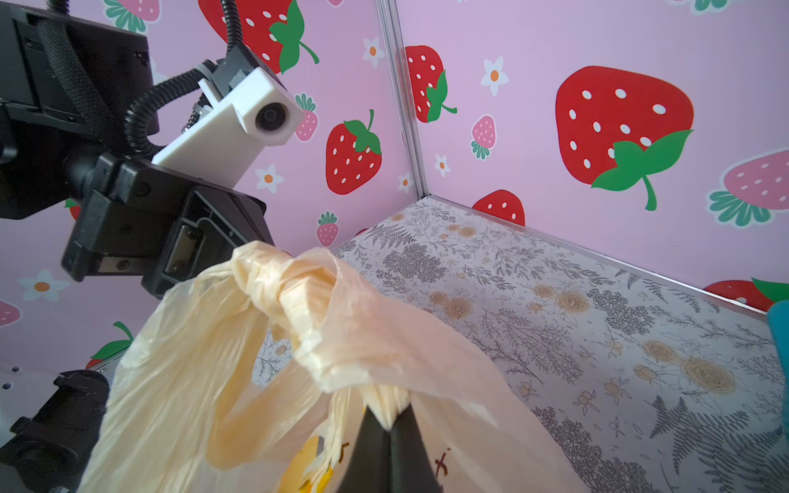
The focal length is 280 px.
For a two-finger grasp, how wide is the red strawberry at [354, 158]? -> For the red strawberry at [354, 158], the width is 15.8 cm.
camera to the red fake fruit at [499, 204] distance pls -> The red fake fruit at [499, 204] sits 66.5 cm from the camera.
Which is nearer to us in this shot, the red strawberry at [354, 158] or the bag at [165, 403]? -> Comparing the red strawberry at [354, 158] with the bag at [165, 403], the nearer to the camera is the bag.
